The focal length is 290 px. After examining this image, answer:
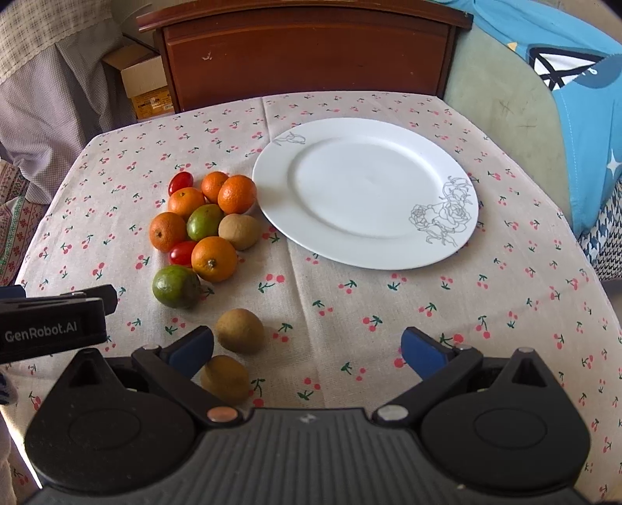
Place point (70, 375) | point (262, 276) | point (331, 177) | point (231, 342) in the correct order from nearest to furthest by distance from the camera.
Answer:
point (70, 375), point (231, 342), point (262, 276), point (331, 177)

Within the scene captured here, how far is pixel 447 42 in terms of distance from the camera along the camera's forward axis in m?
0.32

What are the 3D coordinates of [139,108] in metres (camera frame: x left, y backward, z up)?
(0.356, -0.477, 0.324)

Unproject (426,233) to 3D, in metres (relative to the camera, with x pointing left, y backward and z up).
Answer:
(-0.091, -0.209, 0.021)

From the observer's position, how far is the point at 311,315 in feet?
0.58

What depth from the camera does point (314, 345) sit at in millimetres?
167

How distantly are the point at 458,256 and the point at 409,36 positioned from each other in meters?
0.35

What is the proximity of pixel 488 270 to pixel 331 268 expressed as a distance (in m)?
0.13

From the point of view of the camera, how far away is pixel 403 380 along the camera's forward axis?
15.2 cm

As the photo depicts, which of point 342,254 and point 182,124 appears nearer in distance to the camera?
point 342,254

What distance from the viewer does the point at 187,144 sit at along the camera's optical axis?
0.992 ft

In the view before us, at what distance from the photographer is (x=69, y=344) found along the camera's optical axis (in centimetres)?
8.4

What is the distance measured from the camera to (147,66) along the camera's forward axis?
40.0 centimetres

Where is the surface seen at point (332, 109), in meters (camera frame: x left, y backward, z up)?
(-0.033, -0.336, 0.195)

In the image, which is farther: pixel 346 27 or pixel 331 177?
pixel 346 27

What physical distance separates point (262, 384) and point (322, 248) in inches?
3.78

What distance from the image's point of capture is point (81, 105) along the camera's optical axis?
0.36 metres

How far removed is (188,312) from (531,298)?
0.26 m

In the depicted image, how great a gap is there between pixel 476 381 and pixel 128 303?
216 mm

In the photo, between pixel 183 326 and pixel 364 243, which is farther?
pixel 364 243

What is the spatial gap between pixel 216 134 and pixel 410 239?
0.25 metres

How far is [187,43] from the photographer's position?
0.983 ft

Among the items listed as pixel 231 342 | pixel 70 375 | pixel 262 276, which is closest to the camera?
pixel 70 375
